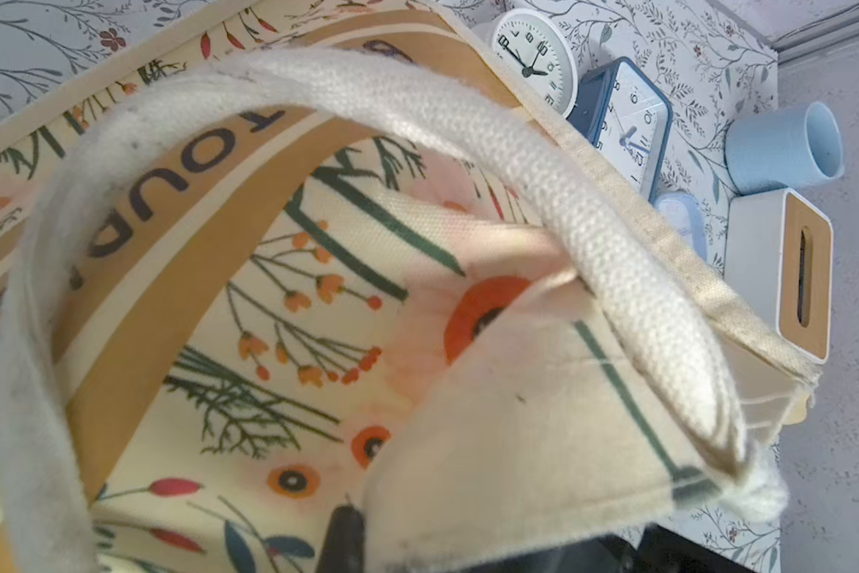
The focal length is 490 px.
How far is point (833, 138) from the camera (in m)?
0.61
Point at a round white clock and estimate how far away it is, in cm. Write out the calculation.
Position in the image: (522, 34)
Edges: (501, 15), (576, 90)
Apparent span = √((576 - 501)² + (90 - 15)²) = 106 px
Real span ≈ 9.3 cm
Depth = focal length · real span / apparent span = 490 · 9.3 / 106 = 43.0 cm
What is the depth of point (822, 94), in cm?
73.8
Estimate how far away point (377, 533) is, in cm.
8.1
